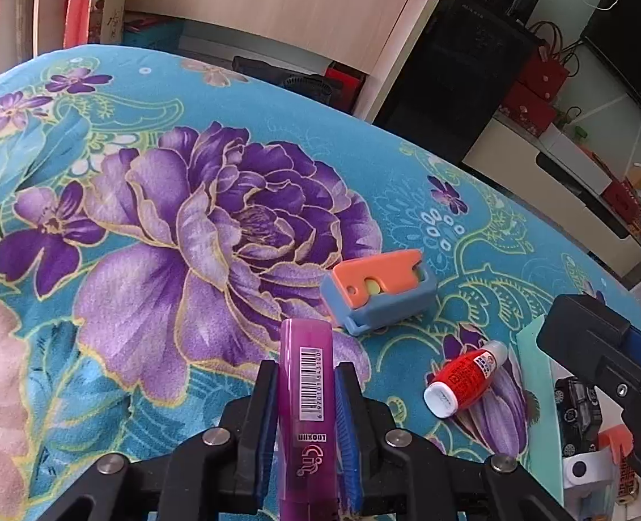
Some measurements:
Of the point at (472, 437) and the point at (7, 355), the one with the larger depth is the point at (472, 437).
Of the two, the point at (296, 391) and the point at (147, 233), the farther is the point at (147, 233).
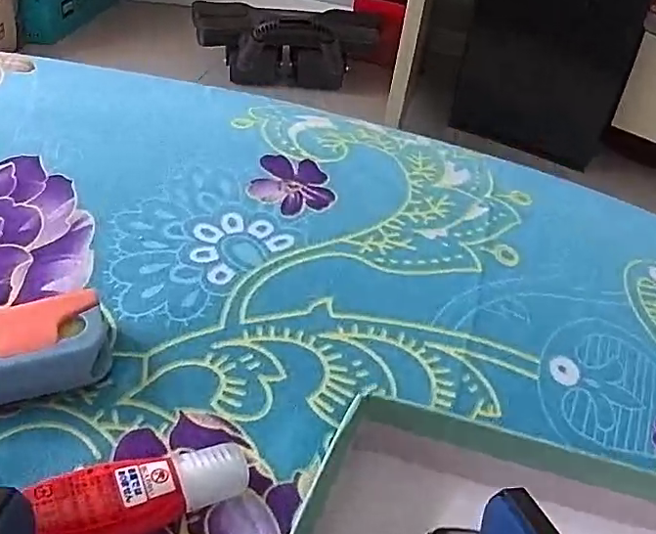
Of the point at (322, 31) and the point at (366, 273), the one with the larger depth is the point at (322, 31).
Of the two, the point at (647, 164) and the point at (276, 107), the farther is the point at (647, 164).
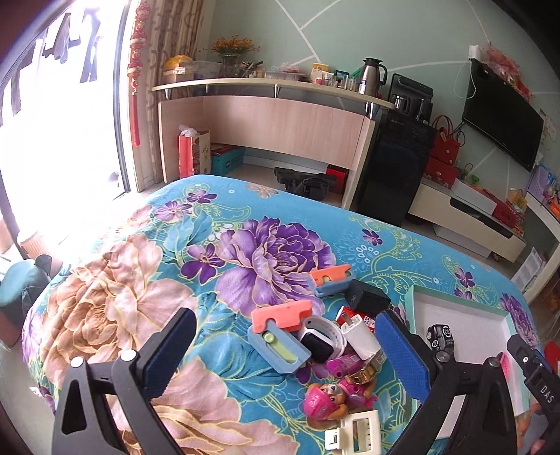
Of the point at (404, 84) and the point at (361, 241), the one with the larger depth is the point at (404, 84).
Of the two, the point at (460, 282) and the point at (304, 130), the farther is the point at (304, 130).
